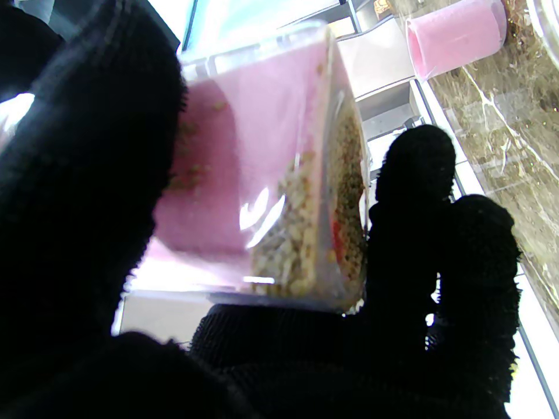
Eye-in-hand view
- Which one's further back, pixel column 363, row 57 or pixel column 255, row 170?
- I think pixel column 363, row 57.
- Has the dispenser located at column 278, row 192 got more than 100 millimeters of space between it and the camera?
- no
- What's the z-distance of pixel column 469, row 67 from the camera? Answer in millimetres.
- About 407 millimeters.
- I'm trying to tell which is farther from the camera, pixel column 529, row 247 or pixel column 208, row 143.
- That would be pixel column 529, row 247.
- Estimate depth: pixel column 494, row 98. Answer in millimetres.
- Looks like 367 millimeters.
